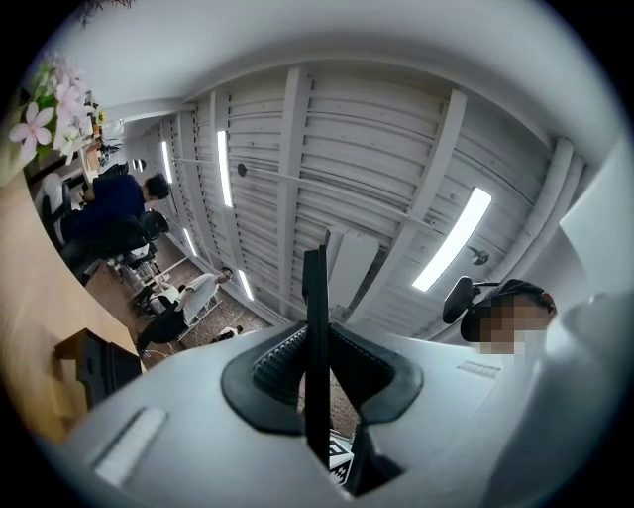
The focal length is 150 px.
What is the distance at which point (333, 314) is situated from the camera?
11.095 feet

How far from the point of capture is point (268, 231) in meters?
3.040

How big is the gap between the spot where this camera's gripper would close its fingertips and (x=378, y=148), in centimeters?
199.4

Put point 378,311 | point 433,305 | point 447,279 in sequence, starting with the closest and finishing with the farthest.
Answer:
point 447,279
point 433,305
point 378,311

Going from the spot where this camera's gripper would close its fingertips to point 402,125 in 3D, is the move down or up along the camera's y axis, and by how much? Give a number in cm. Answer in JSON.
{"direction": "up", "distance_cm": 144.7}

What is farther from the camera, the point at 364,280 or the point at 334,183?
the point at 364,280

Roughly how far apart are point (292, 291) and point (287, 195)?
2526mm

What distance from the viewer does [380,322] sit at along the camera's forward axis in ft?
9.625

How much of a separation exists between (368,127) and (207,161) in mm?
3289

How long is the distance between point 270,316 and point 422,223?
481.2 cm

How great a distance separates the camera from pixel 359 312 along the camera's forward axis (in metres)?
2.697

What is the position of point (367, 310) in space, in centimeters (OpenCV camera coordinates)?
(106.2, 120.2, 291.3)

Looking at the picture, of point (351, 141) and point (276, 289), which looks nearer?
point (351, 141)

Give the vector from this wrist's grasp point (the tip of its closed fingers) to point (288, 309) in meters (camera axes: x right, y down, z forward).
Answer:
(-0.829, 1.649, 4.182)

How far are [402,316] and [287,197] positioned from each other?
2.993 meters

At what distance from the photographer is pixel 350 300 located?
254.5 centimetres

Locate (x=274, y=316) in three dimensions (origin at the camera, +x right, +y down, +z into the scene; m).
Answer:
(-1.341, 2.071, 4.561)

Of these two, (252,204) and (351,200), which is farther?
(252,204)

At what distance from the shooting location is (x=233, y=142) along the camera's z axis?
7.399ft

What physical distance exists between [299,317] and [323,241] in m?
2.892

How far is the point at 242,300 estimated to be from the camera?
15.778 feet

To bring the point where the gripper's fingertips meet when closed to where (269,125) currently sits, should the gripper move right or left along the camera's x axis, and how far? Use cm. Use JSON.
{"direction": "left", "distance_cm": 71.6}

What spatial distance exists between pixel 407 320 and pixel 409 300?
23.97 inches

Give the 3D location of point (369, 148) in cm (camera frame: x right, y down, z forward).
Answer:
(62.9, -123.9, 151.1)

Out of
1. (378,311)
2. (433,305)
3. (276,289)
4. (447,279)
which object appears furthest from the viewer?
(276,289)

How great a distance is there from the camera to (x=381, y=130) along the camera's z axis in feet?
4.387

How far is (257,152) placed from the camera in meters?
2.179
